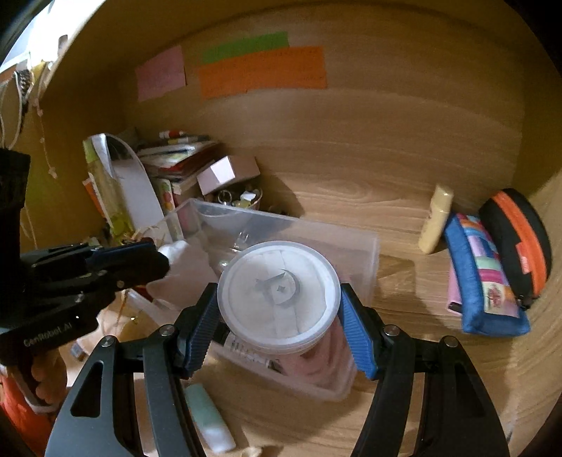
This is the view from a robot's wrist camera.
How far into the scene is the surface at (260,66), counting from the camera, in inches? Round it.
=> about 10 inches
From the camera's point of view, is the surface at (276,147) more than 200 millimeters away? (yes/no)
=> yes
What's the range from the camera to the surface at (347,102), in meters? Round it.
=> about 0.24 meters
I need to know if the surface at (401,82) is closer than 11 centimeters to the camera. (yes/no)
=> no
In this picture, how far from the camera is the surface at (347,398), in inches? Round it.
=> about 6 inches
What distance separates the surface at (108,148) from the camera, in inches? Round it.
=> about 8 inches
